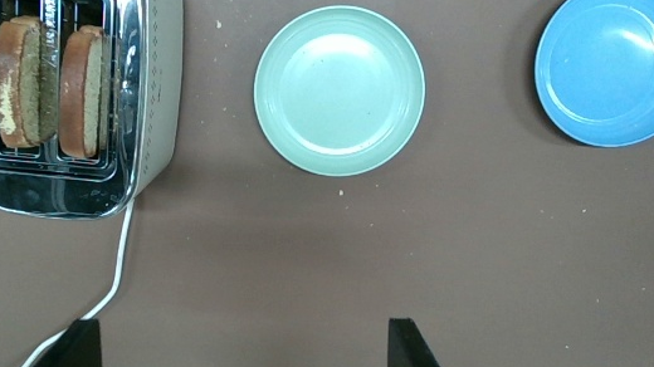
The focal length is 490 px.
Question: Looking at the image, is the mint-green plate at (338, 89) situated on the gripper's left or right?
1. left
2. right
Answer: 2. right

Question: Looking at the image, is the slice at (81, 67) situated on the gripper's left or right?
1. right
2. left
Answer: 2. left

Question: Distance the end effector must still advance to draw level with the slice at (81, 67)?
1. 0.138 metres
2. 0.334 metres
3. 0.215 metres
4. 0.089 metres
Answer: 3. 0.215 metres

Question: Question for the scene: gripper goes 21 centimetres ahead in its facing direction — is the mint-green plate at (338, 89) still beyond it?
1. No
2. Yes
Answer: 2. Yes

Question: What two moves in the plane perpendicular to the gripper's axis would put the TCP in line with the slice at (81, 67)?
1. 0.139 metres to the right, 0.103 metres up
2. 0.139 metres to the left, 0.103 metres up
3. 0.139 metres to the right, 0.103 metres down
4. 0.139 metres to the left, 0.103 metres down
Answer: 2. 0.139 metres to the left, 0.103 metres up

